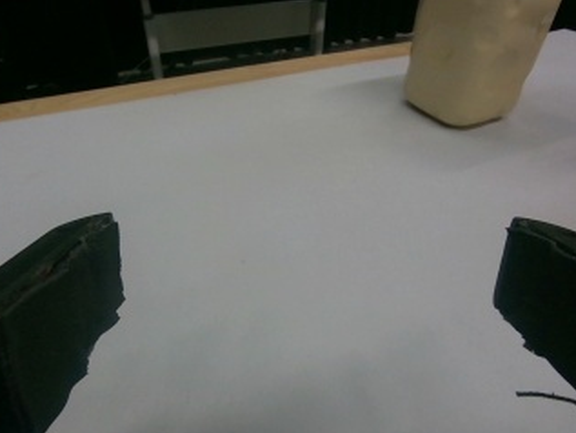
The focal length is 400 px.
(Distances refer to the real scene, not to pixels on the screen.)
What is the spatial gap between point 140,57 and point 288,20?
0.678m

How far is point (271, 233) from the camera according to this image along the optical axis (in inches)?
9.69

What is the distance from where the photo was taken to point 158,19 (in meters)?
1.546

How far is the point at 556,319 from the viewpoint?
0.078m

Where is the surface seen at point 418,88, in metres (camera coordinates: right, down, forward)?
(0.120, -0.117, 0.366)

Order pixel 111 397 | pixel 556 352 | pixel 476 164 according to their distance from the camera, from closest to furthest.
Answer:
1. pixel 556 352
2. pixel 111 397
3. pixel 476 164

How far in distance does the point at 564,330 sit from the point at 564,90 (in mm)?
460

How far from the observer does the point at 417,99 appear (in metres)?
0.372

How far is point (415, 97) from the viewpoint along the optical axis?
14.74 inches

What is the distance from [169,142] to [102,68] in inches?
58.53

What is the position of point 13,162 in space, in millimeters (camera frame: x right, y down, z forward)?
(-214, -42, 296)

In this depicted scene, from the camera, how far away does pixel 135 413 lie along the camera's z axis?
6.29 inches

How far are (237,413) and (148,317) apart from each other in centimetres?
6.7

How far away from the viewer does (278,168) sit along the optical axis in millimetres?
302

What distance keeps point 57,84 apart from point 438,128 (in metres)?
1.695

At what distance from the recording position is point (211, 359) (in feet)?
0.591

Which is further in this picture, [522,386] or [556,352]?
[522,386]

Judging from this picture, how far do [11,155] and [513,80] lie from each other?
417 millimetres

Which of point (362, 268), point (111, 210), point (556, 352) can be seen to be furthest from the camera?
point (111, 210)

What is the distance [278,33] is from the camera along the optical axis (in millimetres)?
1783

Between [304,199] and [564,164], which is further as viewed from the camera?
[564,164]

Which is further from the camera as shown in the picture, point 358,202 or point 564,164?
point 564,164

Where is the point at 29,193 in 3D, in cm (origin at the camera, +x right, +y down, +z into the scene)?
(-18.1, -1.6, 26.8)
